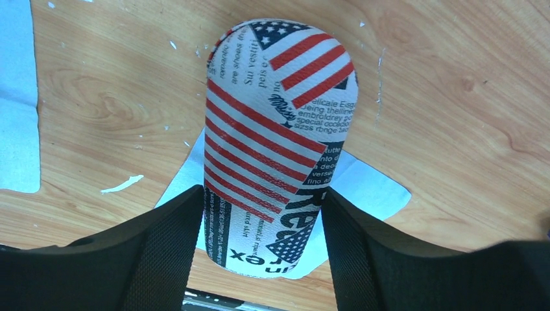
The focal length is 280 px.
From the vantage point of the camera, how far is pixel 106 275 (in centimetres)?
6.1

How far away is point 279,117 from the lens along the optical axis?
101mm

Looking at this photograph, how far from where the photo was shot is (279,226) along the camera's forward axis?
0.128 metres

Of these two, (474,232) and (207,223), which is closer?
(207,223)

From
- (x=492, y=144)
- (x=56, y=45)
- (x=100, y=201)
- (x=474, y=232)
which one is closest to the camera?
(x=56, y=45)

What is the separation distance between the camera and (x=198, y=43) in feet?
0.401

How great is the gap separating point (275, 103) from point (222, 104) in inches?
0.85

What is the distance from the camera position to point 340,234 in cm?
10.4

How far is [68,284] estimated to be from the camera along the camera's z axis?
5.3 centimetres

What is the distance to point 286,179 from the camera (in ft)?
0.374

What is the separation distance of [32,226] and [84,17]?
0.169 metres

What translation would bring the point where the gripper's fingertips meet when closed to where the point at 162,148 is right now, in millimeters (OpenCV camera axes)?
(-56, -22, 9)

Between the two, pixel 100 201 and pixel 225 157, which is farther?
pixel 100 201

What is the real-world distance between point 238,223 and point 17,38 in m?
0.125

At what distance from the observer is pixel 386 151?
0.530ft

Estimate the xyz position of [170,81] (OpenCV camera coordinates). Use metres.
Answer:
(-0.049, -0.035, 0.133)

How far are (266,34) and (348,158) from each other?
0.094 metres

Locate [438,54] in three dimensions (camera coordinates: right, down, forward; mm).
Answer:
(76, -46, 127)

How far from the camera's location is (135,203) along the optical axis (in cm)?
18.7

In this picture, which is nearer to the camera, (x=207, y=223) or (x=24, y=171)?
(x=207, y=223)

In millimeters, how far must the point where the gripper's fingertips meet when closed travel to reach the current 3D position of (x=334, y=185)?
54

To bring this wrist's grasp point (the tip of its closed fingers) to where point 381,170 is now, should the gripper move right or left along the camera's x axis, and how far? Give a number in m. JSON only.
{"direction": "right", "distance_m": 0.073}

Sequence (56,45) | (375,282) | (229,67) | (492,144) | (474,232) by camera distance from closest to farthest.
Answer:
(375,282) < (229,67) < (56,45) < (492,144) < (474,232)

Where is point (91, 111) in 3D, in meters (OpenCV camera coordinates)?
(-0.093, -0.022, 0.143)

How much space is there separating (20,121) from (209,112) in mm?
111

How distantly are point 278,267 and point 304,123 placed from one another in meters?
0.085

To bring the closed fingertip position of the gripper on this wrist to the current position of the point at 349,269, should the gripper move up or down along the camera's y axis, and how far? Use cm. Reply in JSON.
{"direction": "down", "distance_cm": 1.9}
